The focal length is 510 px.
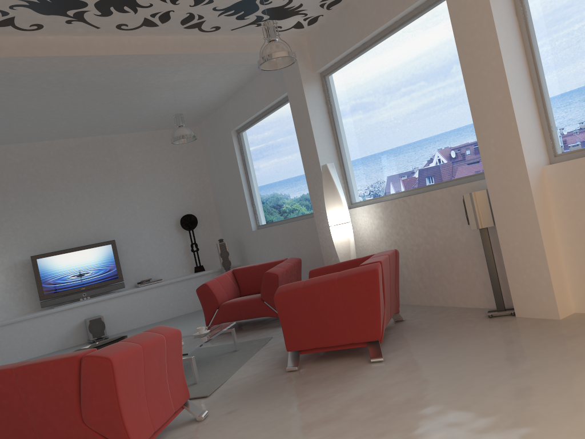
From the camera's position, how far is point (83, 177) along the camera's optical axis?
9082 millimetres

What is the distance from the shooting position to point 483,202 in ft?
14.4

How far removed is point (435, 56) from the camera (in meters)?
4.95

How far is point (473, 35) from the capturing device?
164 inches

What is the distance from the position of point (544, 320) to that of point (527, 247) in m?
0.59

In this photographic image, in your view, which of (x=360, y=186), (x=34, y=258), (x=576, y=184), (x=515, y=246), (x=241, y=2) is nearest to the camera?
(x=576, y=184)

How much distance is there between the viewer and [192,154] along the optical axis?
33.2 ft

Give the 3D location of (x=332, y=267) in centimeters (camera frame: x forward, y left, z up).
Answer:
(504, -39, -47)

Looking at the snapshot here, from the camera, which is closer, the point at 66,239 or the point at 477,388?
the point at 477,388

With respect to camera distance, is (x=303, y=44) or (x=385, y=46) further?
(x=303, y=44)

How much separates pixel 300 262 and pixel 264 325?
994 millimetres

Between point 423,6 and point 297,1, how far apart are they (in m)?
1.35

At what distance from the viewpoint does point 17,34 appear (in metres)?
4.84

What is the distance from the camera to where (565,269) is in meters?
4.06

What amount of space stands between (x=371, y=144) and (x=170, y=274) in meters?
5.25

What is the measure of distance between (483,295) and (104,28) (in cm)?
456

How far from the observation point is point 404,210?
553 centimetres

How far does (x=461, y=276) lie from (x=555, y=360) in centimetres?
188

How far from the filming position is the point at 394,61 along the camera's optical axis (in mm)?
5431

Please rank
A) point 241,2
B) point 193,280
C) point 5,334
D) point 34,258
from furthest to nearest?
point 193,280, point 34,258, point 5,334, point 241,2

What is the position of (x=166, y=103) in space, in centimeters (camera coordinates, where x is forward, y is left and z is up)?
(815, 203, 187)

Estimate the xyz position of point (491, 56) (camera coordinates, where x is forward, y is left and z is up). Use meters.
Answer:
(4.06, -1.59, 1.31)

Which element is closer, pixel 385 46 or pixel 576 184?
pixel 576 184
